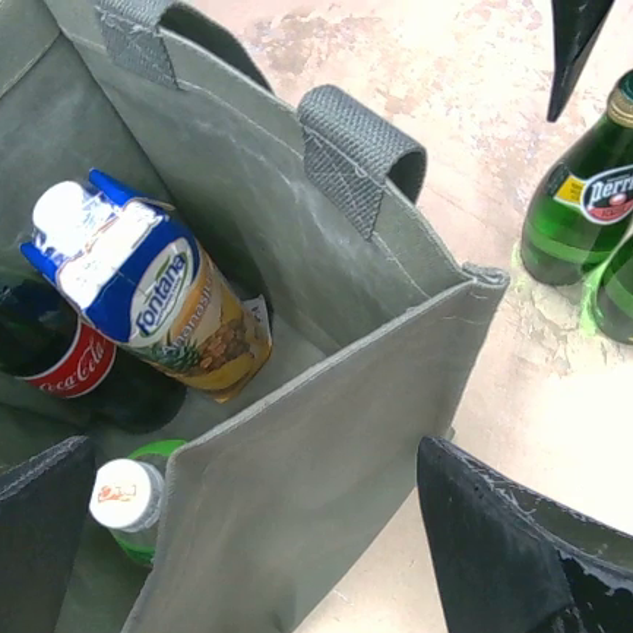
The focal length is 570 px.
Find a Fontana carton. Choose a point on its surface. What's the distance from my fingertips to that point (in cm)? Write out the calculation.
Where the fingertips would meet: pixel (255, 451), depth ≈ 14.8 cm
Fontana carton: pixel (155, 294), depth ≈ 30.6 cm
Forward = object depth - fingertip depth = 30.6 - 14.8 = 15.8 cm
Right of the fingertips ≈ -6.2 cm
Down from the fingertips ≈ -5.8 cm
Straight-line distance = √(forward² + right² + down²) = √(15.8² + (-6.2)² + (-5.8)²) = 17.9 cm
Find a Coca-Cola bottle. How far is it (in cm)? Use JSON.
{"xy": [31, 325], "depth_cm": 31.8}
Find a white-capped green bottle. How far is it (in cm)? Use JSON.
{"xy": [130, 497], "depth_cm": 24.4}
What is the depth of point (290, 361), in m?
0.481
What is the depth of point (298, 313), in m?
0.447
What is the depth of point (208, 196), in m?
0.350
